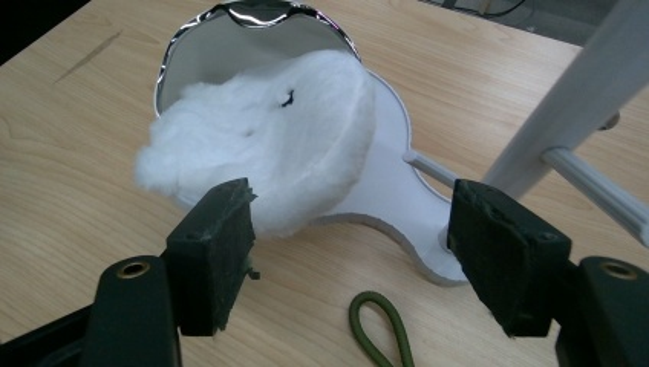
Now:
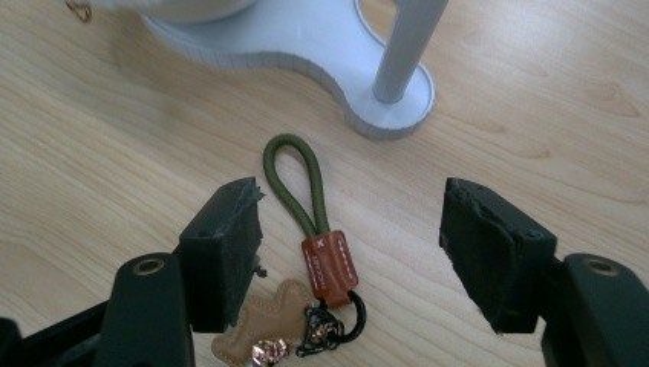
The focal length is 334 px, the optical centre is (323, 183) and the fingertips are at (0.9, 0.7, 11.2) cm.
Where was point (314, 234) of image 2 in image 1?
out of view
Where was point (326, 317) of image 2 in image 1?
out of view
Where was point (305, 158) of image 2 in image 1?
[386, 311]
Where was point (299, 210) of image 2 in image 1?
[384, 362]
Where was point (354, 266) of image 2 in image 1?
out of view
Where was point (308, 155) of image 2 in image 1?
[388, 307]
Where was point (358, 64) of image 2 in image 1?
[423, 219]
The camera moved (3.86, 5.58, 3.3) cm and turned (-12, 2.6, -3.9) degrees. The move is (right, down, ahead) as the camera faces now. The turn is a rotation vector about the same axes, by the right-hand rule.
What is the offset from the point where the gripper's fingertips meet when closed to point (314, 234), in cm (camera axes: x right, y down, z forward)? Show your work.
Match in image 1: out of view, so can't triangulate
Depth by eye ≈ 18.7 cm
Right of the camera = (x - centre x) · depth / focal length = (314 - 323) · 18.7 / 334 = -0.5 cm
Down from the camera = (y - centre y) · depth / focal length = (234 - 183) · 18.7 / 334 = 2.9 cm
Offset = (right, down, depth) - fingertips = (-0.5, 2.9, 18.7) - (0.9, 0.7, 11.2) = (-1.4, 2.2, 7.5) cm
Between the fingers? no
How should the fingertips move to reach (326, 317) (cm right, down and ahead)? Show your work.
Match in image 1: out of view, so can't triangulate
Depth by eye ≈ 17.3 cm
Right of the camera = (x - centre x) · depth / focal length = (326 - 323) · 17.3 / 334 = 0.2 cm
Down from the camera = (y - centre y) · depth / focal length = (317 - 183) · 17.3 / 334 = 6.9 cm
Offset = (right, down, depth) - fingertips = (0.2, 6.9, 17.3) - (0.9, 0.7, 11.2) = (-0.7, 6.2, 6.1) cm
Between the fingers? no
